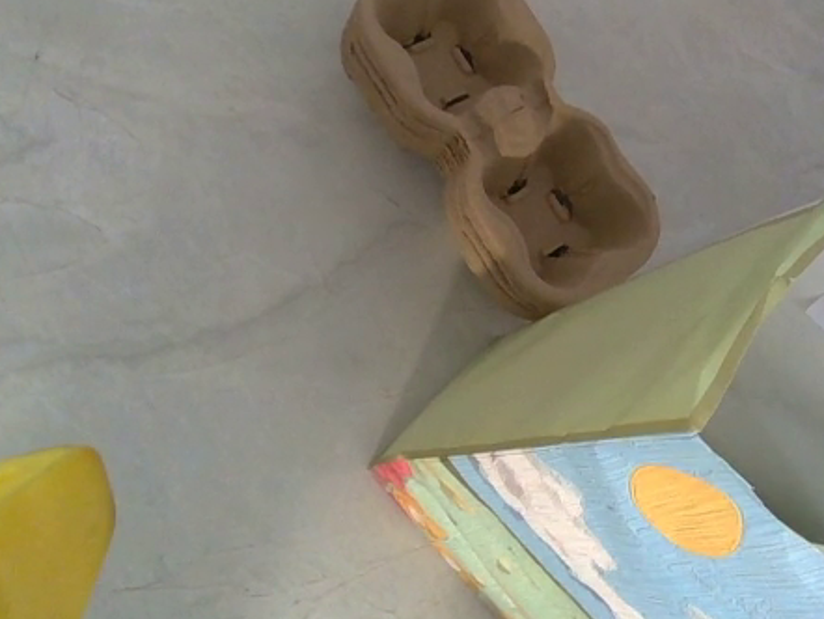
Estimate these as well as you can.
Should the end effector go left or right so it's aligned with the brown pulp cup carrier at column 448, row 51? left
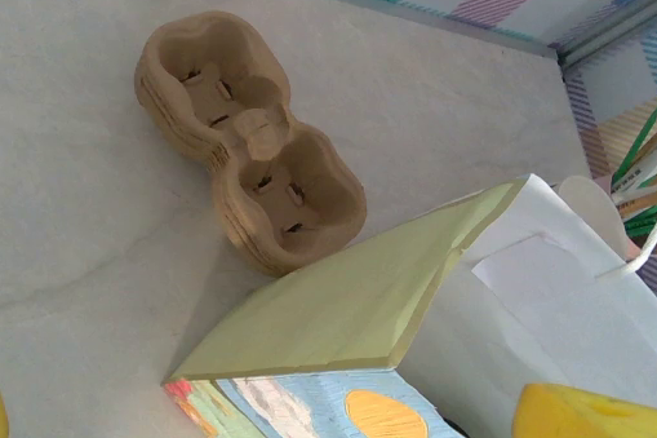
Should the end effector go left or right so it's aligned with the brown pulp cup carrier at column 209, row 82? left
